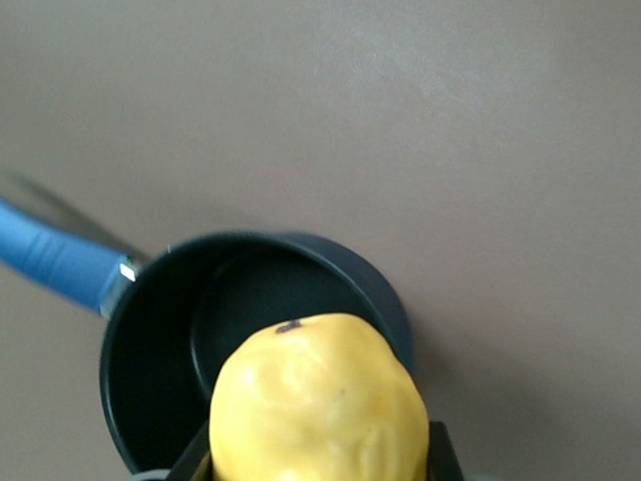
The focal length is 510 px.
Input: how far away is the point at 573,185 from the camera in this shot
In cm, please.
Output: 29.2
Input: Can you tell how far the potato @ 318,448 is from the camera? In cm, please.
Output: 11.7
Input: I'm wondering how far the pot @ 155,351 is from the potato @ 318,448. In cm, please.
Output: 24.5
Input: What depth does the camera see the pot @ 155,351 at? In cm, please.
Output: 33.6
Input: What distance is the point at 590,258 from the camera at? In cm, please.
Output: 29.1
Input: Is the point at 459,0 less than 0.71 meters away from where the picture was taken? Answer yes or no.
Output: yes
